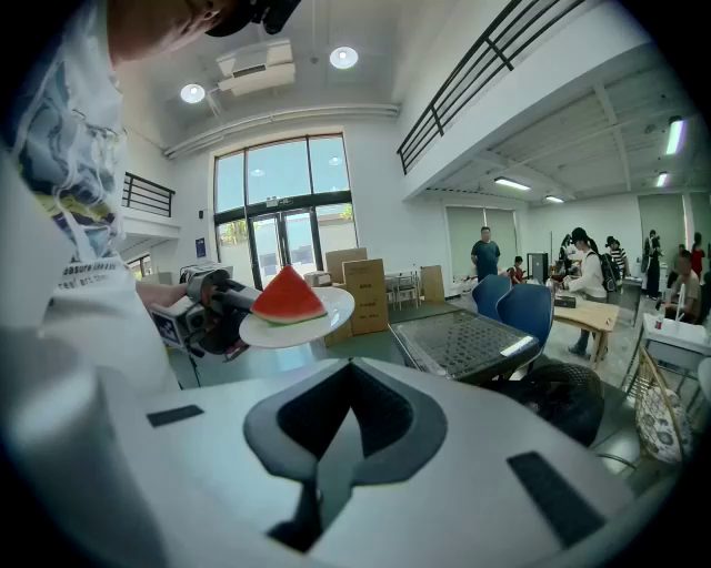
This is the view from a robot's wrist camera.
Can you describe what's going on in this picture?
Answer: A gripper is in the foreground of a bright, high-ceilinged room, and to the left someone's side holds out a white plate with a slice of watermelon on it. Tall windows and glass doors, cardboard boxes and blue chairs are behind it. Several people are gathered on the right, beneath an upper level with a black railing.
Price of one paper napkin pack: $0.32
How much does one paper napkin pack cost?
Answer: $0.32
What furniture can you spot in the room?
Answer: Blue chairs, tables and some lighter chairs
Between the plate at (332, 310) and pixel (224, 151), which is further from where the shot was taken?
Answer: pixel (224, 151)
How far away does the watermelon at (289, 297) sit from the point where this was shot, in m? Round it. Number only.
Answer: 0.2
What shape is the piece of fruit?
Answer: It is a triangular wedge.
